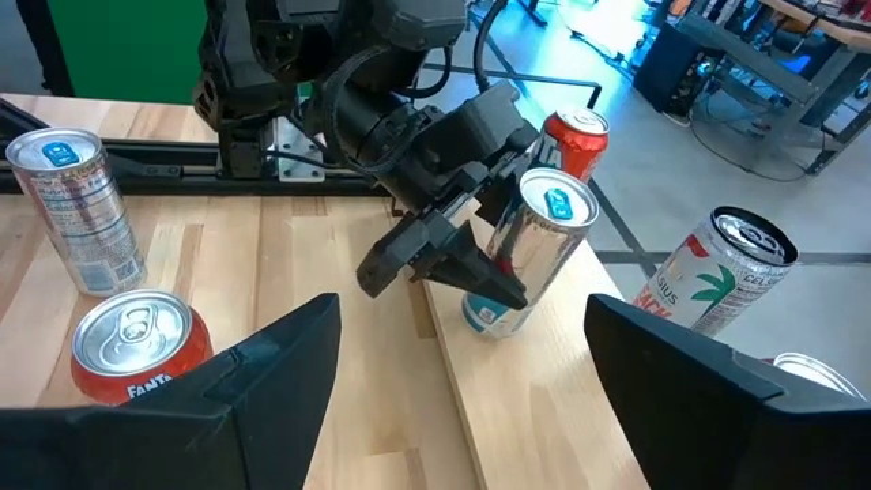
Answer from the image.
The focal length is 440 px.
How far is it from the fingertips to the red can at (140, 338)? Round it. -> 0.21 m
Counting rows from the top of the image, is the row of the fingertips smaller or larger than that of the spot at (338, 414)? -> Smaller
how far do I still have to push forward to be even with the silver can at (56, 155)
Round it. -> 0.20 m
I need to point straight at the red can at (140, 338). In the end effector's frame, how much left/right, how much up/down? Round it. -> Left: 0.16 m; down: 0.07 m
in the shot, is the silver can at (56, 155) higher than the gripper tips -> Yes
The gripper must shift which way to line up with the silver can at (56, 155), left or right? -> Left
